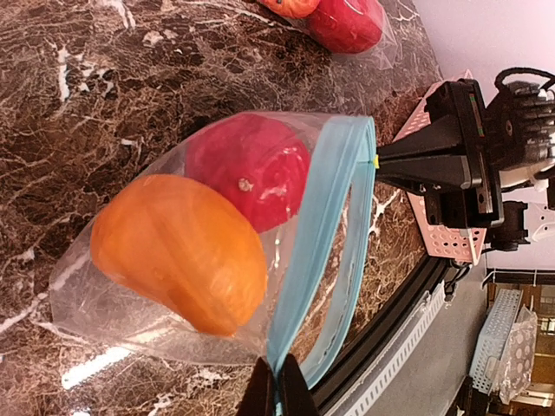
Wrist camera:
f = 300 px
Query: How long would a straight line from point x=92, y=188 to point x=59, y=250 be, in cm? Number only.
Result: 4.3
Query: Depth-wise, point x=205, y=201 or point x=308, y=395: which comes first?
Result: point x=308, y=395
Query: Work out how far point x=266, y=133 is from point x=386, y=140. Measure in cm. Number only.
Result: 25.9
